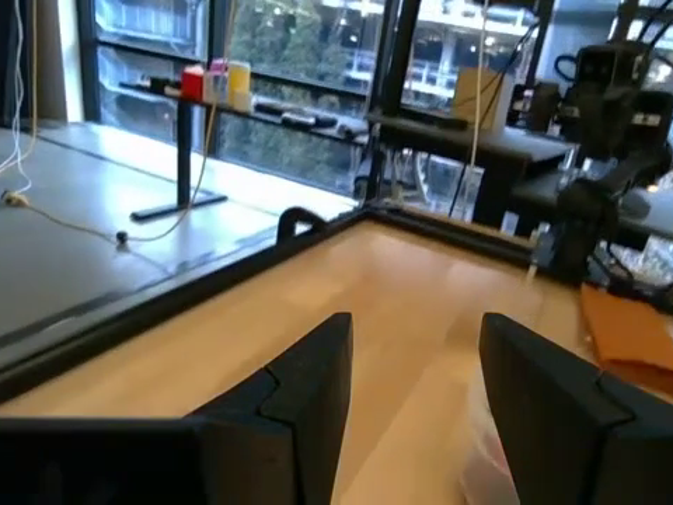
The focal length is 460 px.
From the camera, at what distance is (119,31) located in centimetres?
358.3

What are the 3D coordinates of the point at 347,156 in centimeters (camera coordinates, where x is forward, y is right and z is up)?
(309.2, 7.8, 65.0)

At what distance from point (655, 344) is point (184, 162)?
2.407m

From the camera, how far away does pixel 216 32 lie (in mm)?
3204

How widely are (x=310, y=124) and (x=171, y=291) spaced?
1405 mm

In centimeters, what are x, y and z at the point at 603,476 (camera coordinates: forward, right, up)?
(6.2, 3.9, -3.3)

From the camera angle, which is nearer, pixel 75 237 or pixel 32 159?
pixel 75 237

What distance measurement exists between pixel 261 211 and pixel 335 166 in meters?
0.619

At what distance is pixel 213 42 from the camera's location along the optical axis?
3.231 meters

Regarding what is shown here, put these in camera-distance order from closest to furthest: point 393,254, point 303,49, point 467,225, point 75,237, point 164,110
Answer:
1. point 393,254
2. point 467,225
3. point 75,237
4. point 303,49
5. point 164,110

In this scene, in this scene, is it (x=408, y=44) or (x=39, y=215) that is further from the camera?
(x=39, y=215)

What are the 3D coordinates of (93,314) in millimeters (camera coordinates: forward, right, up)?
(447, -228, -59)

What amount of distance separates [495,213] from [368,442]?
73.3cm

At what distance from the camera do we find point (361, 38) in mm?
2839

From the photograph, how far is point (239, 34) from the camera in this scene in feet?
10.389

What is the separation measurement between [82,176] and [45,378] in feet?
9.881

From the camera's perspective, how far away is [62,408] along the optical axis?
35.4 centimetres

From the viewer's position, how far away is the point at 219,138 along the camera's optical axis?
345.9 centimetres

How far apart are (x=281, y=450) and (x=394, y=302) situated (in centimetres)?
52.6

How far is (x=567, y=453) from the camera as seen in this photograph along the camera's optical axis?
0.072 meters

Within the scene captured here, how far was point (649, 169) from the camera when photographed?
506 millimetres

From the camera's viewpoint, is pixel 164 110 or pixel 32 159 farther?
pixel 164 110

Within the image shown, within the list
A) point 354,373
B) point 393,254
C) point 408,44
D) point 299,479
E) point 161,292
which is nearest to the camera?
point 299,479
